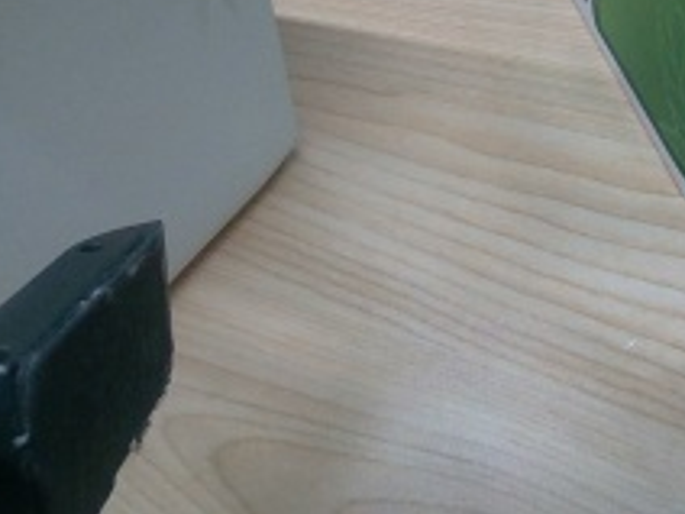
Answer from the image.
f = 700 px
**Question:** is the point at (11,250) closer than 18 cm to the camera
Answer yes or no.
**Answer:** Yes

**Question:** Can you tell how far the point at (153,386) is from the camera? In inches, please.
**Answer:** 3.6 in

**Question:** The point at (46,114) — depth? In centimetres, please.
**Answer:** 13.5 cm

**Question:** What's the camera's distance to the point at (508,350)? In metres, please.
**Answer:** 0.156 m

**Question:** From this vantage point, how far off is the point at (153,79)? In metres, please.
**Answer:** 0.155 m

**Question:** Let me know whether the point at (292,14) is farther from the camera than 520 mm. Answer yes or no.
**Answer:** No

